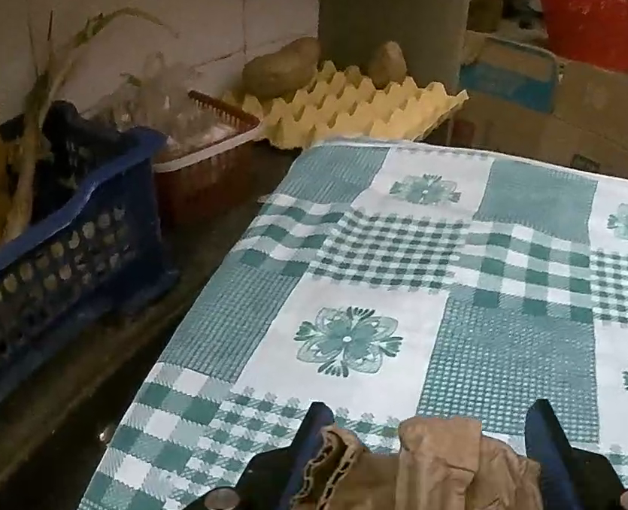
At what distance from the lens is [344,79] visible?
2.265ft

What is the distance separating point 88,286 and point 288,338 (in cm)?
18.3

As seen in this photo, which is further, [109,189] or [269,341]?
[109,189]

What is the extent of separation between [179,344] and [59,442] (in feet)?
0.492

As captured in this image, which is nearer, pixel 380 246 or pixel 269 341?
pixel 269 341

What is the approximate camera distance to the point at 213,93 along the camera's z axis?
0.631m

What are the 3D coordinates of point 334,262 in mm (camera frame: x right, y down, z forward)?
(11, 4, 264)

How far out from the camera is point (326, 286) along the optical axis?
247mm

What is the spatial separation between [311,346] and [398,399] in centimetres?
4.9

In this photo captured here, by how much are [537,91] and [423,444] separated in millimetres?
654

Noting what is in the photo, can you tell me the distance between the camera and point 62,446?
27.0cm

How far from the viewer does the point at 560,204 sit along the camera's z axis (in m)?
0.291

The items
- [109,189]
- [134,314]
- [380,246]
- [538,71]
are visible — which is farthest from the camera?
[538,71]

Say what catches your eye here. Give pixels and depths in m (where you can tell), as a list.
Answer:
- yellow egg tray (353, 110): 0.585 m
- blue basket (15, 286)
- cardboard box (579, 121): 0.572 m
- counter (504, 286): 0.236 m
- red tub (602, 23): 0.536 m

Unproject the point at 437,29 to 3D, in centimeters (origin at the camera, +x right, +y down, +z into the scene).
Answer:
(16.7, -34.5, 62.9)

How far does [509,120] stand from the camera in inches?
25.46

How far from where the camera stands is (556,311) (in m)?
0.218

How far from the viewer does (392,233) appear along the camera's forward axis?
28.1cm
